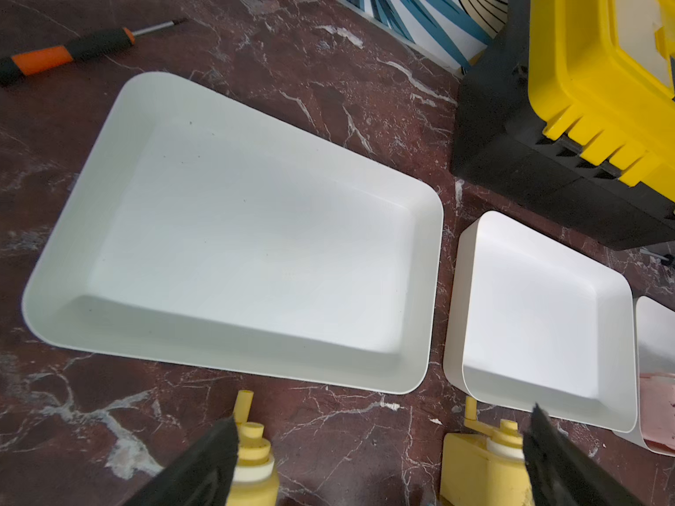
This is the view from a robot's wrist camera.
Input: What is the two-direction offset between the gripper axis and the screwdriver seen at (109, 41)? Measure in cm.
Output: 21.5 cm to the left, 13.0 cm up
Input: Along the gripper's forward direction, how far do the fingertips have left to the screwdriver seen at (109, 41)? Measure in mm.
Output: 221 mm
